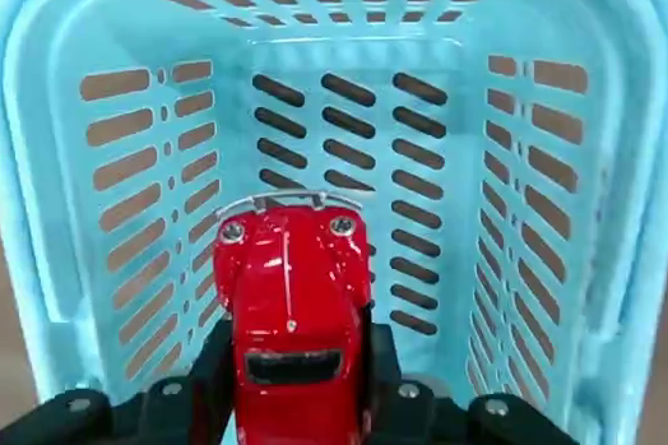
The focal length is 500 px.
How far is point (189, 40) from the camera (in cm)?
26.7
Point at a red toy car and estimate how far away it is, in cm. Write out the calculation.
Position in the image: (292, 272)
Edge pixels: (233, 343), (364, 335)
Apparent size = √((364 - 233)² + (343 - 335)²) = 131 px
Real size ≈ 3.6 cm
Distance = focal length × real size / apparent size = 500 × 3.6 / 131 = 13.7 cm
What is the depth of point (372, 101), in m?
0.328
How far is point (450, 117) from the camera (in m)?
0.326
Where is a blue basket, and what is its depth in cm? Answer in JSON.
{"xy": [476, 59], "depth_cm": 30.7}
